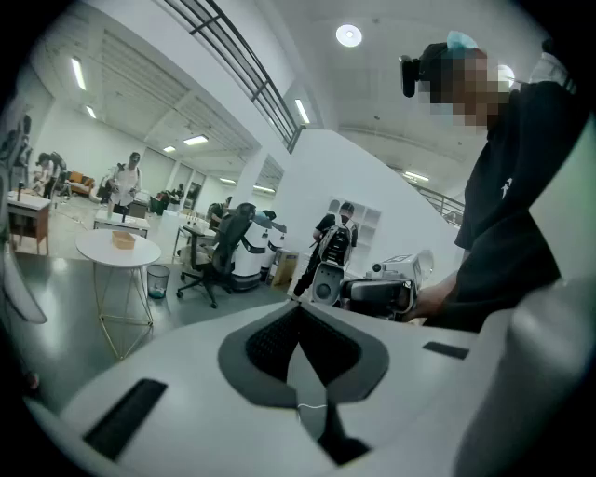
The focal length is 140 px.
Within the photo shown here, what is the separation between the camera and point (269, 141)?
2436 mm

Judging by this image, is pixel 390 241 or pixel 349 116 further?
pixel 349 116

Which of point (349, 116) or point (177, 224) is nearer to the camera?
point (177, 224)

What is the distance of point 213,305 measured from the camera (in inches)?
48.97

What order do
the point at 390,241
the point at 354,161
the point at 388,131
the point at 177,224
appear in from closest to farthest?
1. the point at 390,241
2. the point at 354,161
3. the point at 177,224
4. the point at 388,131

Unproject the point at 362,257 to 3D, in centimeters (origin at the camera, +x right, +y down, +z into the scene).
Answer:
(114.3, 37.7, 231.4)

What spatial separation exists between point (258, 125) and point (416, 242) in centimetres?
351.2

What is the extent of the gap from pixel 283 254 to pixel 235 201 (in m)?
1.327

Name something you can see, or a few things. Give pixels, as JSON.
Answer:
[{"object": "tan box", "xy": [124, 239]}]

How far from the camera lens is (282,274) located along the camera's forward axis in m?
2.411

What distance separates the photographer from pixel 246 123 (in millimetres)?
1847

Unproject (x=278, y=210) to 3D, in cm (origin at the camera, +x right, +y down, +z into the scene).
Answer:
(-41.4, -58.6, 311.2)

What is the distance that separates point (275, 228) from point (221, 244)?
113.0 centimetres

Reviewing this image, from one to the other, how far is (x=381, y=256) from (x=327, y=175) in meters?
1.920

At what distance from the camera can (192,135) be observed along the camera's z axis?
9.258 ft

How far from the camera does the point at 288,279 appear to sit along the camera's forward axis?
103.17 inches

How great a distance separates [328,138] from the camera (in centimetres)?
291.7

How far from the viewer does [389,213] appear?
90.29 inches
